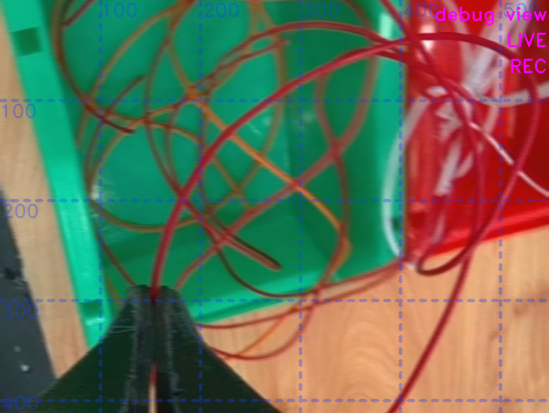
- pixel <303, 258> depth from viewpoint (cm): 28.3
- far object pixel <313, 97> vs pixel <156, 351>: pixel <313, 97>
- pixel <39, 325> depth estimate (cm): 28.7
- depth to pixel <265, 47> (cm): 27.3
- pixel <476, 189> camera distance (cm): 31.7
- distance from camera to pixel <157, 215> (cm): 28.7
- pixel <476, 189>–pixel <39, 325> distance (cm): 21.8
